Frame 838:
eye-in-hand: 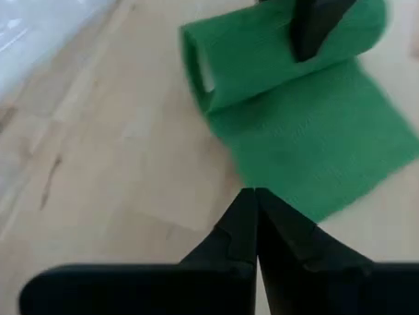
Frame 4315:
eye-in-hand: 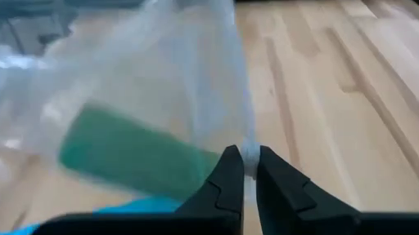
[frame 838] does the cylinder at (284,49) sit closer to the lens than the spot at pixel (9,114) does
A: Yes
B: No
A

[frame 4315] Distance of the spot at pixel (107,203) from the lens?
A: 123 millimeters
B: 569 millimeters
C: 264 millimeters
C

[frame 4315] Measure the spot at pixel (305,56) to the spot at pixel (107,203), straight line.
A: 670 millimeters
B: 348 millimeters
B

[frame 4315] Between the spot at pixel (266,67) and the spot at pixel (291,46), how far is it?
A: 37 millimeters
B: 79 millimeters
B

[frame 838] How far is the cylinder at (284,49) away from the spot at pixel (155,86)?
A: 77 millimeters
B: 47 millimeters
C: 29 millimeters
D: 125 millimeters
A

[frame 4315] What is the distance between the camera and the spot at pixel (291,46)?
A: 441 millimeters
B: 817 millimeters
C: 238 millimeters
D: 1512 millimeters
A

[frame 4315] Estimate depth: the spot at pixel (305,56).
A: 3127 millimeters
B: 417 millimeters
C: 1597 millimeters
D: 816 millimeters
B

